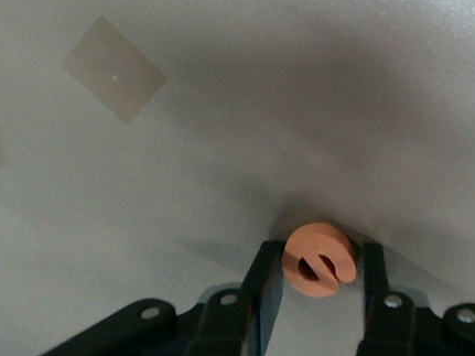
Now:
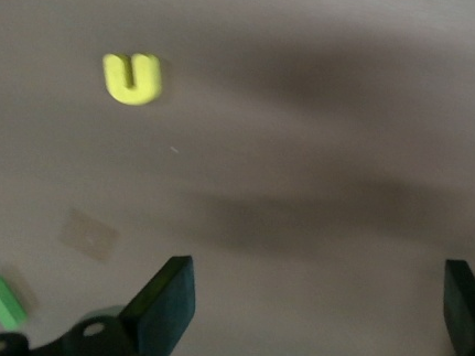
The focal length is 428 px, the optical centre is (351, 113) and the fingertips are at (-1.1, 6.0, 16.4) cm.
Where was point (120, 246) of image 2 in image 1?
[160, 101]
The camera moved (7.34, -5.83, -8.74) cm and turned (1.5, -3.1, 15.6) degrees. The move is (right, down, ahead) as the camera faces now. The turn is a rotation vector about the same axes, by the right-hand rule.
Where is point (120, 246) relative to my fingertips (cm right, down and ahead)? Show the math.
Match in image 1: (160, 101)
Lens distortion: small
Without the rotation = (160, 101) rotated by (-1.5, 3.1, -15.6) degrees = (192, 160)
Disparity in y = 160 − 246 = -86 px
Pixels from centre = 160 − 113 = 47 px
Depth = (focal length × move down − pixels from centre × move ahead) ÷ disparity = (428 × (-5.83) − 47 × (-8.74)) ÷ (-86) = (-2495.24 − (-410.78)) ÷ (-86) = -2084.46 ÷ (-86) = 24.2 cm
Right of the camera ≈ -13.1 cm
Down from the camera ≈ 7.7 cm
Offset = (right, down, depth) − fingertips = (-13.1, 7.7, 24.2) − (-1.1, 6.0, 16.4) = (-12.0, 1.7, 7.8) cm
Between the fingers? no
